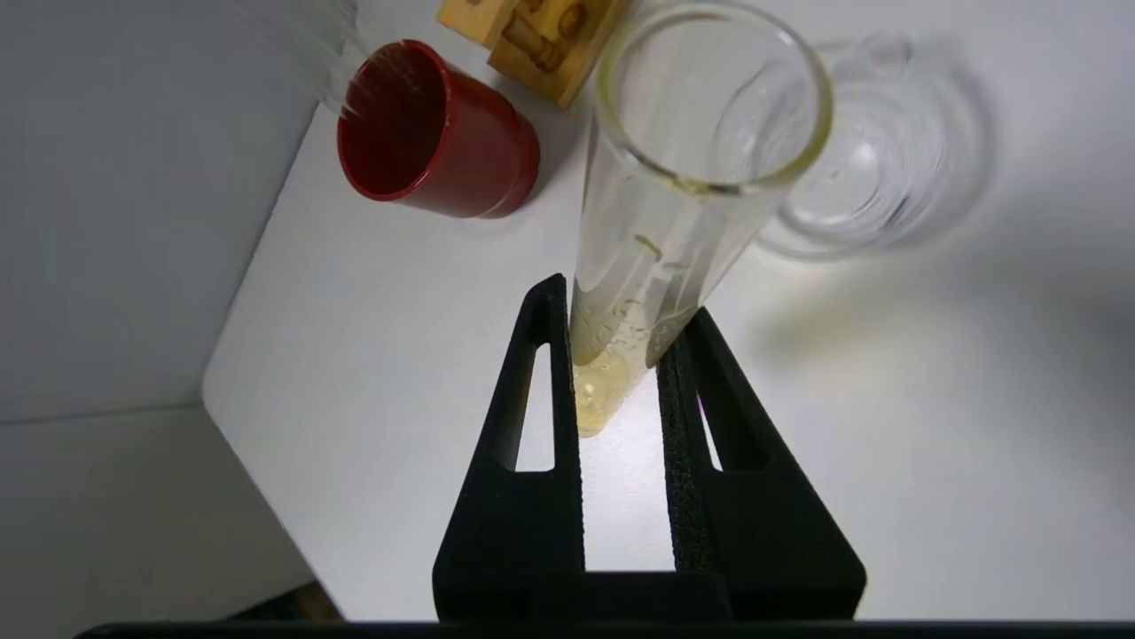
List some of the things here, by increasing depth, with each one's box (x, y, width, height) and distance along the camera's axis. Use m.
- clear glass bowl: [756, 36, 238, 225]; 0.254 m
- red cup: [337, 40, 203, 177]; 0.329 m

